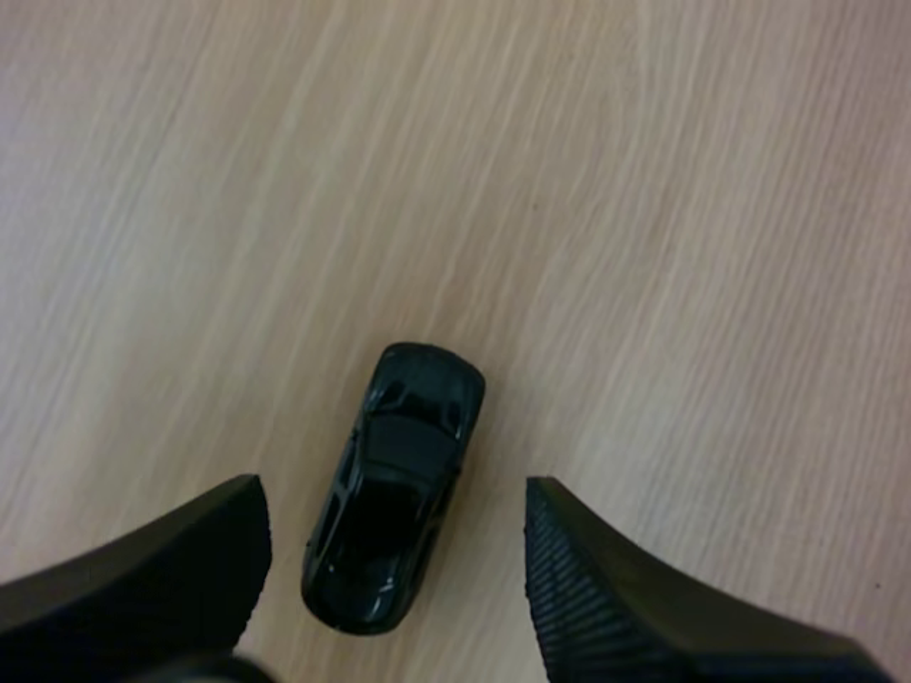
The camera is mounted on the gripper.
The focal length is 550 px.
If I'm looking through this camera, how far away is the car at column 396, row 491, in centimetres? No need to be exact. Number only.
12

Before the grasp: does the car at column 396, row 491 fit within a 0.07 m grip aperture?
Yes.

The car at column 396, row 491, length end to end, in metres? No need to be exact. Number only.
0.07

